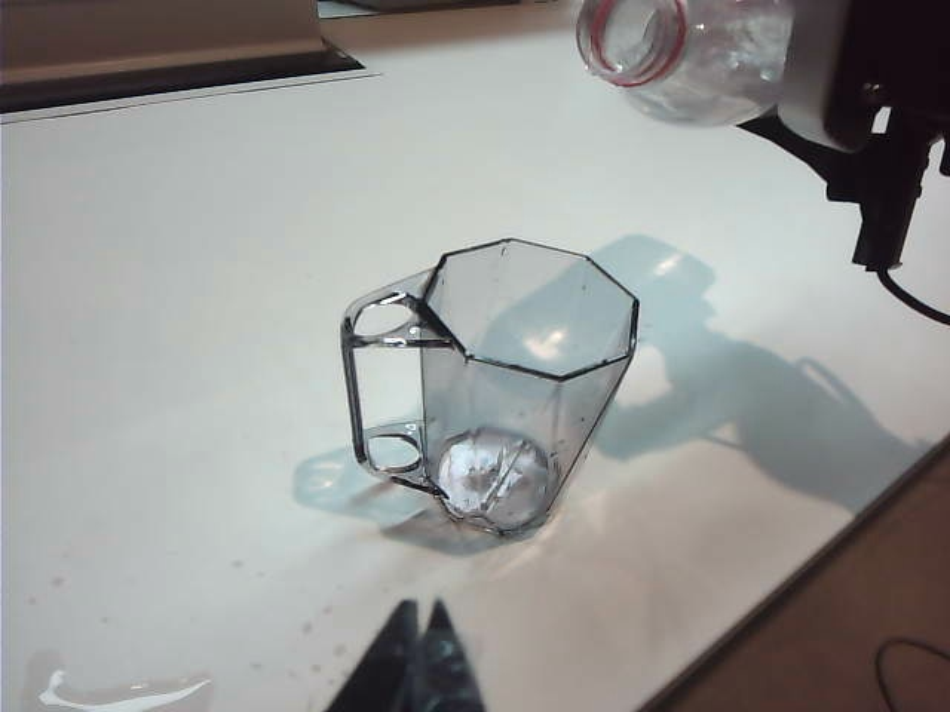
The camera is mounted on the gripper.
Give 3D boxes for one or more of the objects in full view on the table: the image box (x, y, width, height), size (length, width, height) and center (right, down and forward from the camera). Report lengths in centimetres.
- clear plastic mug: [341, 239, 297, 295], [16.1, 10.4, 10.2], [-0.3, -1.1, 30.5] cm

